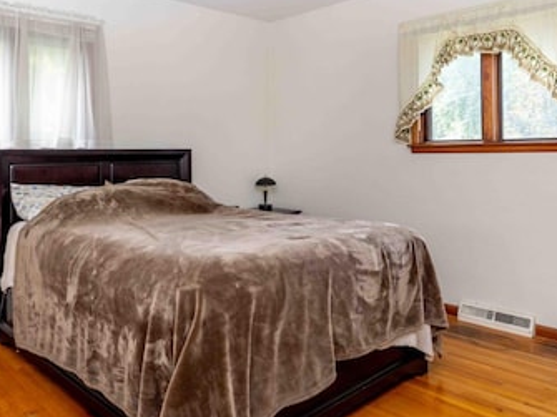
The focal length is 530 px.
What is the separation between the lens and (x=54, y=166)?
328 centimetres

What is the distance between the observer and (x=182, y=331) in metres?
1.72

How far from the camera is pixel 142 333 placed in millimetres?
1839

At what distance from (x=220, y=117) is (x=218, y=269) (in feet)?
9.69

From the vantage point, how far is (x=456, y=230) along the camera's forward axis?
3894 millimetres

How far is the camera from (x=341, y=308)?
2.26 m

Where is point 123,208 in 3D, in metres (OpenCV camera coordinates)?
(-0.92, 0.00, 3.02)

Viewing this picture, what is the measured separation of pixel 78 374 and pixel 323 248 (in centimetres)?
116

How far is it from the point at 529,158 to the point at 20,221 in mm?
3203

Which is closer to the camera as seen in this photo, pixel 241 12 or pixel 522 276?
pixel 522 276

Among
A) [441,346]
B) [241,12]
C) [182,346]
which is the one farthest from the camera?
[241,12]

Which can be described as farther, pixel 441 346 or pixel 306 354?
pixel 441 346

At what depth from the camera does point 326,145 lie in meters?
4.59

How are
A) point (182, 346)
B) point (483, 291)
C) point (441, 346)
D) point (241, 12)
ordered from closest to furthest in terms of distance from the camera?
point (182, 346) → point (441, 346) → point (483, 291) → point (241, 12)

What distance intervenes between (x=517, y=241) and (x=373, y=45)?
178 centimetres

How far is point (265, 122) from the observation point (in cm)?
499

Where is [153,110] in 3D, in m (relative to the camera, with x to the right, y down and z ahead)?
(-1.00, -0.78, 4.04)

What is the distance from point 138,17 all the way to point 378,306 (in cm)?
283

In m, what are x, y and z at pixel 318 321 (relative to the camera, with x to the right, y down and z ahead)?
(0.15, 0.43, 2.12)

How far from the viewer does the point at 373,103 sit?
4.22 m

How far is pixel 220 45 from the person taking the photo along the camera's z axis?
14.9 feet

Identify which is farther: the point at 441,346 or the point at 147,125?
the point at 147,125

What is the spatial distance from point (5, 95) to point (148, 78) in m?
1.16
